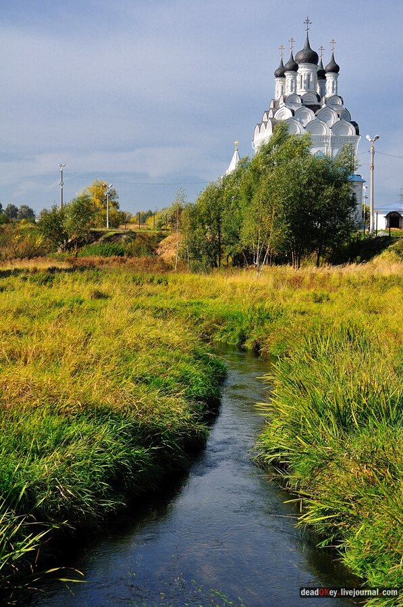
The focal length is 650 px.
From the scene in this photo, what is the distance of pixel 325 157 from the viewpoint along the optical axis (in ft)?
134

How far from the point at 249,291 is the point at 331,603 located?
56.7ft

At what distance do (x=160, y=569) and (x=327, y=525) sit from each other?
5.18ft

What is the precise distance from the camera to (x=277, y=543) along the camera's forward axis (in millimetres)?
5801

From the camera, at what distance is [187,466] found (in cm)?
762

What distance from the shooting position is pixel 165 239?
51.5m

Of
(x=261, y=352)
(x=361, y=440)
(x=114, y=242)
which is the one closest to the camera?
(x=361, y=440)

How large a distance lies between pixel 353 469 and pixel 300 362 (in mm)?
3872

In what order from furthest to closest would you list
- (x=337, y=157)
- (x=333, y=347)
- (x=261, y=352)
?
(x=337, y=157) → (x=261, y=352) → (x=333, y=347)

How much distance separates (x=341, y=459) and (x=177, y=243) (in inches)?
1438

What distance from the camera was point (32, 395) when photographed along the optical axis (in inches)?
282

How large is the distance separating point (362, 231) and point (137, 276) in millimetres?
29051

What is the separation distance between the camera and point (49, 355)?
9477 millimetres

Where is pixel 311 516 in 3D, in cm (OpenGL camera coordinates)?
(102, -198, -602)

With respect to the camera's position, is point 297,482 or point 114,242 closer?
point 297,482

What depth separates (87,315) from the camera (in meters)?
14.7

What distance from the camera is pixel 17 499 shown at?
5.37 m

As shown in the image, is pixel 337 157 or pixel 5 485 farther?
pixel 337 157

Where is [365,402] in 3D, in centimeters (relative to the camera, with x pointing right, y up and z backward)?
(171, -103, -675)

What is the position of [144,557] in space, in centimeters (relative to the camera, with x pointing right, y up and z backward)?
(-49, -217, -554)

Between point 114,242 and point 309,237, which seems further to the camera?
point 114,242

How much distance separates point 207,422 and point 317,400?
8.38ft

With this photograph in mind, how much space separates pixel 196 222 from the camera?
40406 mm
